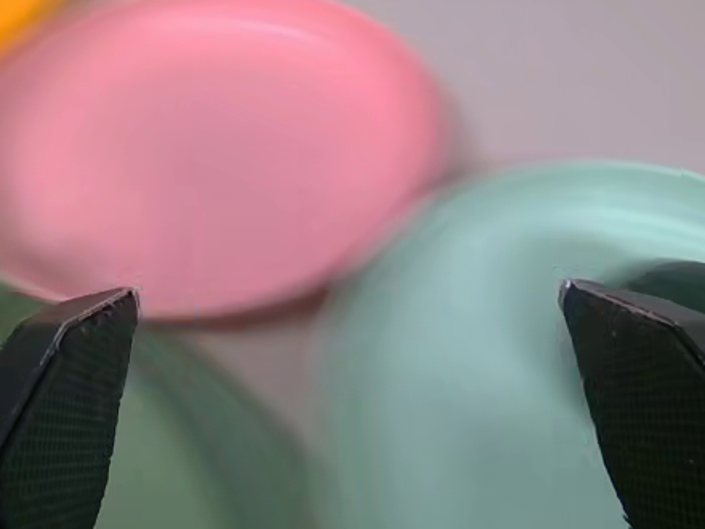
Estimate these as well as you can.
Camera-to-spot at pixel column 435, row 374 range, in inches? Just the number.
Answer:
7.7
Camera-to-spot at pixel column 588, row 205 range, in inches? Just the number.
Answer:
9.5
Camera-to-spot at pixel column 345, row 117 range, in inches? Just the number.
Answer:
10.9
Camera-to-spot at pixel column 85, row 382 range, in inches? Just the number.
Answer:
3.0
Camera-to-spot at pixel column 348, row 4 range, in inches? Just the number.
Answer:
13.1
